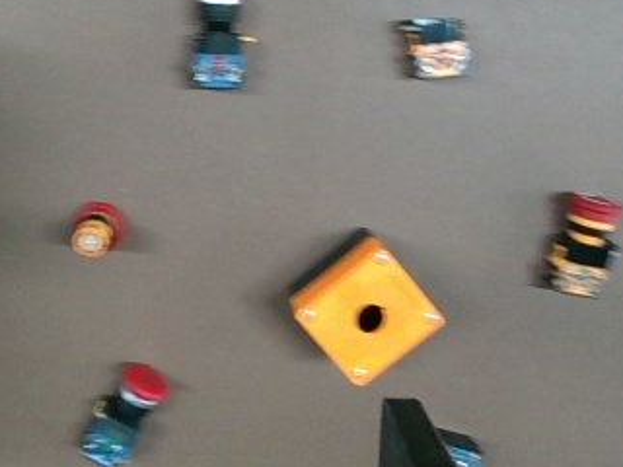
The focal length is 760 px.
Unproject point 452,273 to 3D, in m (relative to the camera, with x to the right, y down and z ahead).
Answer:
(0.109, 0.030, 0.614)

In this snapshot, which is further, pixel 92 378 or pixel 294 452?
pixel 294 452

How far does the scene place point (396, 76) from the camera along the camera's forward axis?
567 millimetres

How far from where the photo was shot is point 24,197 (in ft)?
1.81

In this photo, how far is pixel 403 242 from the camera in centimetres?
60.2

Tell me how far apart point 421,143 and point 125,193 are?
8.97 inches

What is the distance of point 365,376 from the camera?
0.56 meters

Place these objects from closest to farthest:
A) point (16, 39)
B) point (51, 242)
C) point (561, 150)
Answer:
point (16, 39), point (51, 242), point (561, 150)

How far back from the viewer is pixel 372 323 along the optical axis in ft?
1.82

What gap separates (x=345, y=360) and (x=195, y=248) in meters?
0.14

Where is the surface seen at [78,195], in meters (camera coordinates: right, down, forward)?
(-0.177, -0.029, 0.558)

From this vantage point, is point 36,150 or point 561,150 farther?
point 561,150

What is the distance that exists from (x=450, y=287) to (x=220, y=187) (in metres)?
0.20

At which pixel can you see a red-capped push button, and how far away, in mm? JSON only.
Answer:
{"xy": [123, 409], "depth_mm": 582}

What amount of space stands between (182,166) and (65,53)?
120 millimetres

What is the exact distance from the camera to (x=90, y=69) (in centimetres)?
53.5

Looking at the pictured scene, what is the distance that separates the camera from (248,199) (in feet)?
1.89

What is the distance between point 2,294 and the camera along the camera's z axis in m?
0.57
